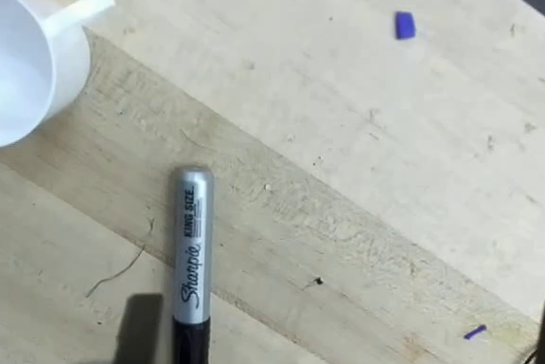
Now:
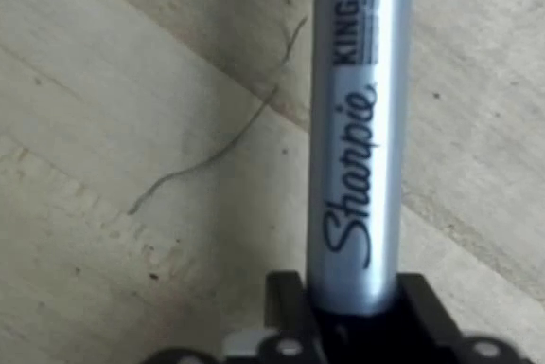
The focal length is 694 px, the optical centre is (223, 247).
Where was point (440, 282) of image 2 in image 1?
[234, 327]
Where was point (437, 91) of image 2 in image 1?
[222, 243]
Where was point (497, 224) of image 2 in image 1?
[258, 301]
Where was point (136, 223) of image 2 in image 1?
[90, 300]
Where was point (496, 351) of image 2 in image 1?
on the gripper
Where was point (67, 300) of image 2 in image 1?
[63, 332]
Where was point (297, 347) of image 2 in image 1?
on the gripper
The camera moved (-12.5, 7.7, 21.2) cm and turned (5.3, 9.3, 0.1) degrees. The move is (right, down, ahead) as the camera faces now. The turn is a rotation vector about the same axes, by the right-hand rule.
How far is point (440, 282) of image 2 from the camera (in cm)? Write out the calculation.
In image 1: (234, 327)
Lens distortion: small
With the camera's turn undone = (234, 327) rotated by (-5.3, -9.3, -0.1) degrees = (120, 394)
Parallax in x = 120 - 440 = -320 px
Pixels from centre = 120 - 223 = -103 px
Depth = (focal length × move right - pixels from centre × move ahead) / parallax = (694 × (-12.5) - (-103) × 21.2) / (-320) = (-8675 - (-2183.6)) / (-320) = -6491.4 / (-320) = 20.3 cm
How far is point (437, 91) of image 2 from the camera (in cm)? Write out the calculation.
In image 1: (222, 243)
Lens distortion: small
With the camera's turn undone = (222, 243) rotated by (-5.3, -9.3, -0.1) degrees = (108, 308)
Parallax in x = 108 - 437 = -329 px
Pixels from centre = 108 - 223 = -115 px
Depth = (focal length × move right - pixels from centre × move ahead) / parallax = (694 × (-12.5) - (-115) × 21.2) / (-329) = (-8675 - (-2438)) / (-329) = -6237 / (-329) = 19.0 cm
